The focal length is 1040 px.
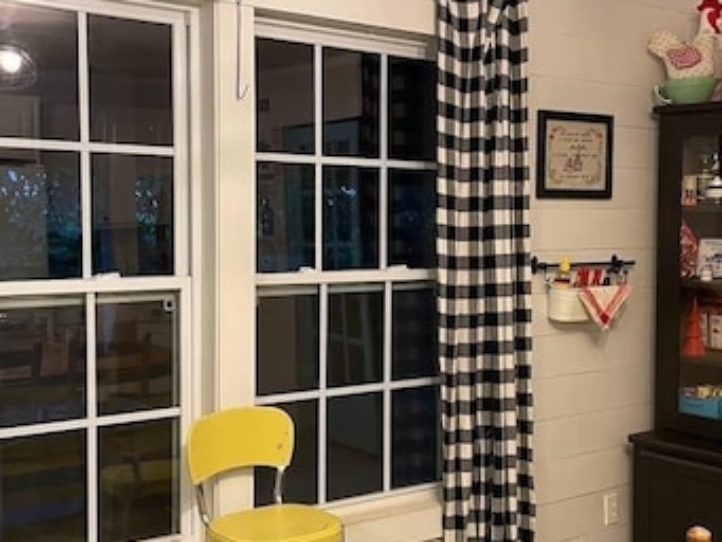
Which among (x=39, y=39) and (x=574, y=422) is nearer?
(x=39, y=39)

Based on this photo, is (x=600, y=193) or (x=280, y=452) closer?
(x=280, y=452)

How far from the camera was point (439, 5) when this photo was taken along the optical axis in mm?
3298

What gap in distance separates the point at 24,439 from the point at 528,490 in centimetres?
170

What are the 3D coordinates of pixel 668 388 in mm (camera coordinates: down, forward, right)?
(454, 3976, 1185)

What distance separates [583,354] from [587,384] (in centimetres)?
12

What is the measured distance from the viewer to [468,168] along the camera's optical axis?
334 centimetres

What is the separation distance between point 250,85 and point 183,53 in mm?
213

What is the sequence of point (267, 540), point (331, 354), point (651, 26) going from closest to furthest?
point (267, 540), point (331, 354), point (651, 26)

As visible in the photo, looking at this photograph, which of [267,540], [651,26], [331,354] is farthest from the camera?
[651,26]

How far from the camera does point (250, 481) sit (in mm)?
3039

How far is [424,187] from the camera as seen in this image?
356 centimetres

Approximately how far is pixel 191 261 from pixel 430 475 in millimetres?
1210

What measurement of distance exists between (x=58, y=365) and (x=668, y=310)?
7.56 ft

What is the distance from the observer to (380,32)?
11.0ft

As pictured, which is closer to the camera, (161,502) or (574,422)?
(161,502)

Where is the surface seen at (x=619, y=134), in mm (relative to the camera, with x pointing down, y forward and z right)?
(-516, 3946, 980)

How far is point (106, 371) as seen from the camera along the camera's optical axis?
2.92 metres

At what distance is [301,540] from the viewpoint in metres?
2.65

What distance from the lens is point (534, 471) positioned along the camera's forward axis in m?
3.73

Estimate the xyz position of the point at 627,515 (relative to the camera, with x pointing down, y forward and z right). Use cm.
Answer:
(97, 407, 106)

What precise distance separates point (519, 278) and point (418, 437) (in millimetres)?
654

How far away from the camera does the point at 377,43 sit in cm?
339
